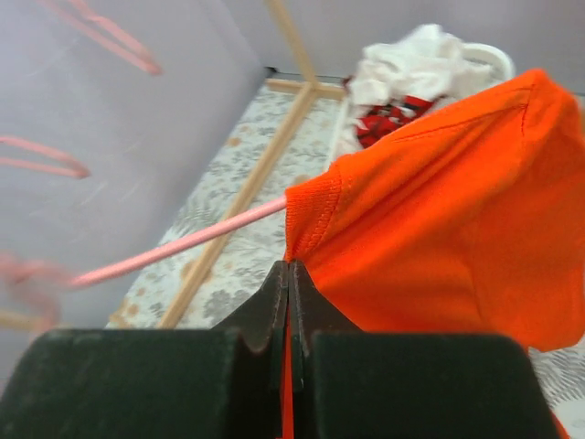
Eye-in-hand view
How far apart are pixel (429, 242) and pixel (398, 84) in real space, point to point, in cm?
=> 41.0 cm
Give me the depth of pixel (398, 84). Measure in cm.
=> 51.4 cm
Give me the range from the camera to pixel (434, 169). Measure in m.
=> 0.159 m
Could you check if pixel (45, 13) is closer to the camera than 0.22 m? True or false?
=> False
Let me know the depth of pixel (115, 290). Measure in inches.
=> 30.2 in
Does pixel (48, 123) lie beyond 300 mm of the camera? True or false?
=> True
